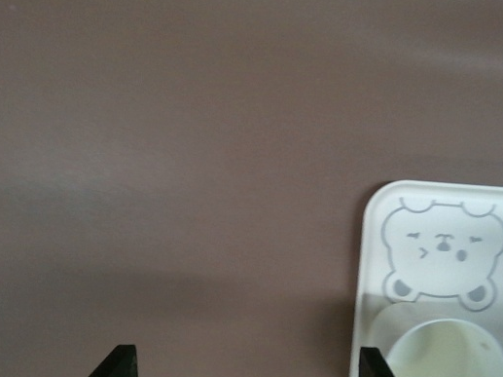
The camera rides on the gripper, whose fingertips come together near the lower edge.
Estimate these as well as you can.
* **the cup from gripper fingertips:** 22 cm
